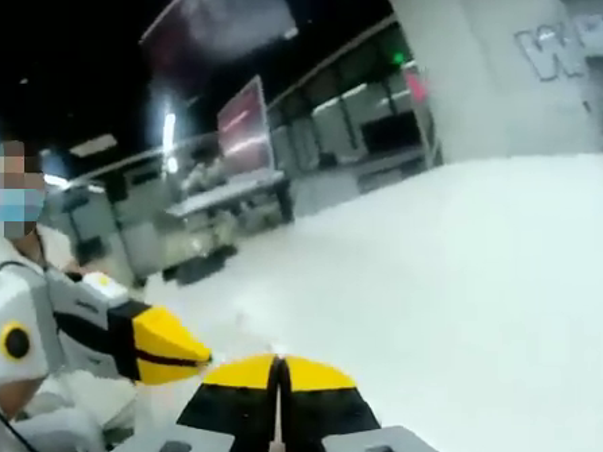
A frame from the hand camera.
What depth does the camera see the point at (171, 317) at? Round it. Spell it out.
Sixteen centimetres.
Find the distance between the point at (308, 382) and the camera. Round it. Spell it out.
Nine centimetres.
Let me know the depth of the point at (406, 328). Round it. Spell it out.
Twenty-two centimetres.
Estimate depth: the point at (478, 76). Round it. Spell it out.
One hundred ninety-five centimetres.
